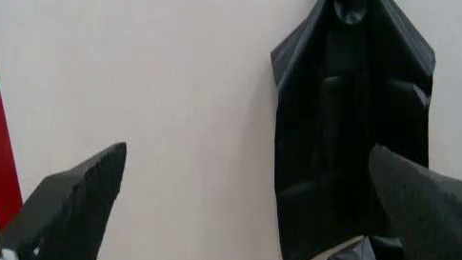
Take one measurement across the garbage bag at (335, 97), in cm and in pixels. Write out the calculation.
Real span ≈ 21.0 cm
Endpoints: (278, 99), (430, 95)
Span in pixels = √((430 - 278)² + (99 - 95)²) = 152 px
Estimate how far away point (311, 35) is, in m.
0.480
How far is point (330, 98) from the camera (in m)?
0.521
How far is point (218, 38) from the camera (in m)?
0.523
